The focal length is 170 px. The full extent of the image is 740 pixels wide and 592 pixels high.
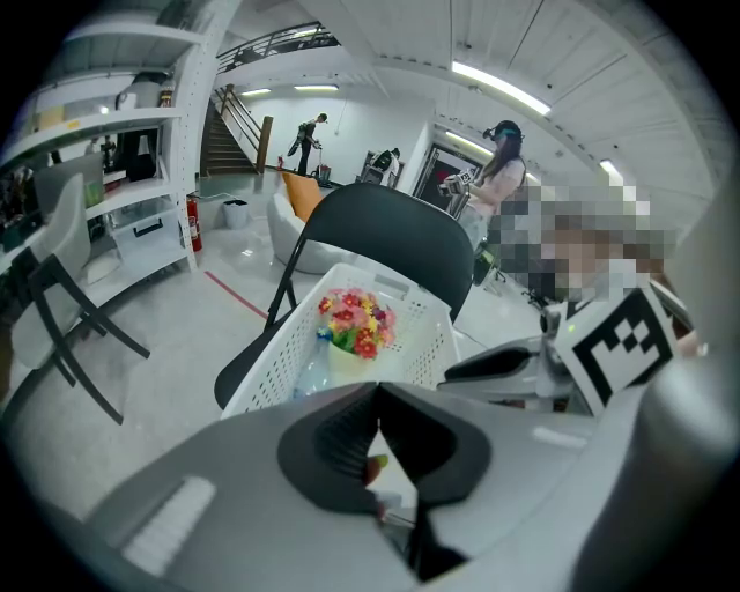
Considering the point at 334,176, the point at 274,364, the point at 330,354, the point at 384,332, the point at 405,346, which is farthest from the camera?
the point at 334,176

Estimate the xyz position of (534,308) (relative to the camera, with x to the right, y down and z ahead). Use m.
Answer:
(3.305, 0.237, 2.886)

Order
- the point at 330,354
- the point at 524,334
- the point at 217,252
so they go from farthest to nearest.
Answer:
the point at 524,334 > the point at 217,252 > the point at 330,354

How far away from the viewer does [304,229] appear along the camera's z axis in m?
0.411

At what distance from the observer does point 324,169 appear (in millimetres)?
3448

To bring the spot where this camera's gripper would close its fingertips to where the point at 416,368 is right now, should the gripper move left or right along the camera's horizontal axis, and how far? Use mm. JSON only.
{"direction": "right", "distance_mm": 84}

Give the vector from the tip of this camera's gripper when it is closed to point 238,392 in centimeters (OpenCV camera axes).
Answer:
(-13.4, 3.5, 1.5)

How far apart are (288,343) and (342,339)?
0.461ft

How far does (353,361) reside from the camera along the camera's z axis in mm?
369

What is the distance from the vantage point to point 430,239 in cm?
38.8

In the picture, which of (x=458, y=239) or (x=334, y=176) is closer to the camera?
(x=458, y=239)

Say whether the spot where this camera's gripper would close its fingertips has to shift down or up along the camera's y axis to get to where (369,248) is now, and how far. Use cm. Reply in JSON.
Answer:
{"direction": "up", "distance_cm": 17.1}

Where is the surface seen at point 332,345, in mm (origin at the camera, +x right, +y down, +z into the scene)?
(-91, 102, 352)

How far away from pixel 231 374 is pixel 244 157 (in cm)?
456.2

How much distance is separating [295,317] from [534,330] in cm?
311.9

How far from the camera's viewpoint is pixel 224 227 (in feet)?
4.606

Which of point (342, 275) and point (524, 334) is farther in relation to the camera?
point (524, 334)

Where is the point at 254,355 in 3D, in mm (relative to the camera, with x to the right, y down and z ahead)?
(-277, 135, 343)

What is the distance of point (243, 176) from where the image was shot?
267.1cm

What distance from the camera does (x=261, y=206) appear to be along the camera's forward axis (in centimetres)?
199.1

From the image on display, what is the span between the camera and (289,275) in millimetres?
434

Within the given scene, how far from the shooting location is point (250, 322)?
0.835 meters

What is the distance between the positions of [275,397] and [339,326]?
6.00 inches

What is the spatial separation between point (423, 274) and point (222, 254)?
155.6cm

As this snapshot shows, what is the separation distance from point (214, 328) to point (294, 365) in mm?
853

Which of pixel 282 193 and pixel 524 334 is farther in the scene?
pixel 524 334

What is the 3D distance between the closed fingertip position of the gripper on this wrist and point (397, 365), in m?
0.366
